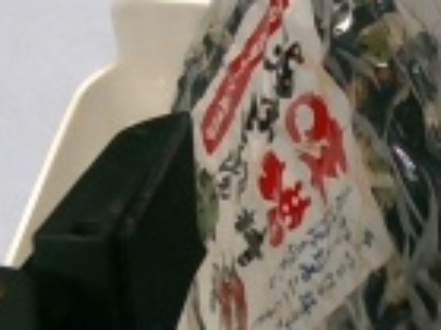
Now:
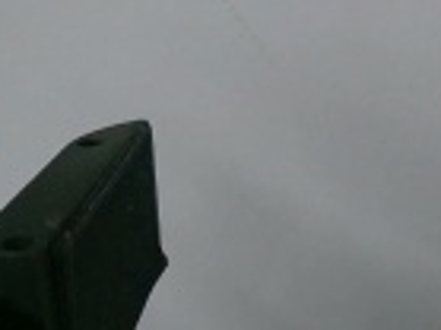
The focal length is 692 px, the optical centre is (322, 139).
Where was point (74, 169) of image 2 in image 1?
on the gripper
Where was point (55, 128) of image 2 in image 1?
out of view
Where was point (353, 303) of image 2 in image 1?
out of view
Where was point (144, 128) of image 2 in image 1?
on the gripper
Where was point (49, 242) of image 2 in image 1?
on the gripper
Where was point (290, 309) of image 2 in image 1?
out of view
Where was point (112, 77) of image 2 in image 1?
out of view
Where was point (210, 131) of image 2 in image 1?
out of view
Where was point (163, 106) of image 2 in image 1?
out of view
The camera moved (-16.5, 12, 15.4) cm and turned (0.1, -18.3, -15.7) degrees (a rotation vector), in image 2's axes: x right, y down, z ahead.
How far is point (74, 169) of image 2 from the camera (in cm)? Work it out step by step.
In image 1: it moves with the camera, so can't triangulate
Estimated depth: about 8.5 cm
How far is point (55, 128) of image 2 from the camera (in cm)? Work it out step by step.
In image 1: out of view, so can't triangulate
Estimated depth: about 16.7 cm
